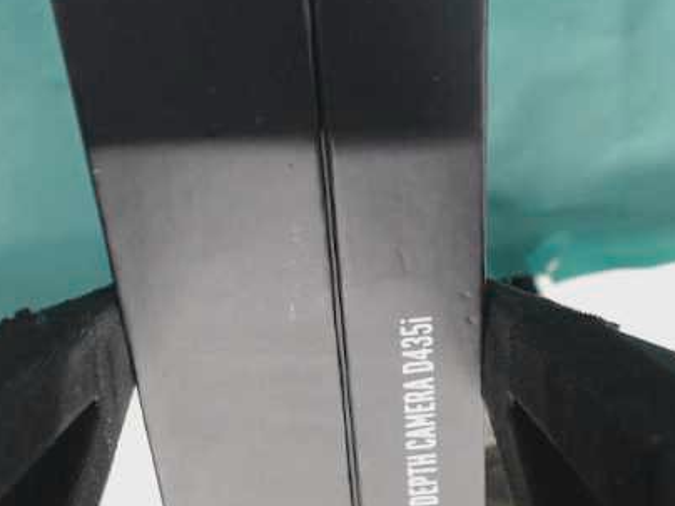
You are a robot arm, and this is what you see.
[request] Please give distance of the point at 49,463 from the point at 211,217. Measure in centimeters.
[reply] Approx. 3.8 cm
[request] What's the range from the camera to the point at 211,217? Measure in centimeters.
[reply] Approx. 14.2 cm
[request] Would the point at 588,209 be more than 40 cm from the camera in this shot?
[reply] Yes
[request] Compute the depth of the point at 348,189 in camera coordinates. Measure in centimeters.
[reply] Approx. 14.0 cm
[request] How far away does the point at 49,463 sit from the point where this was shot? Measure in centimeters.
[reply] Approx. 13.5 cm
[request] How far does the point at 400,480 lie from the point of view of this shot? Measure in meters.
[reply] Approx. 0.165 m
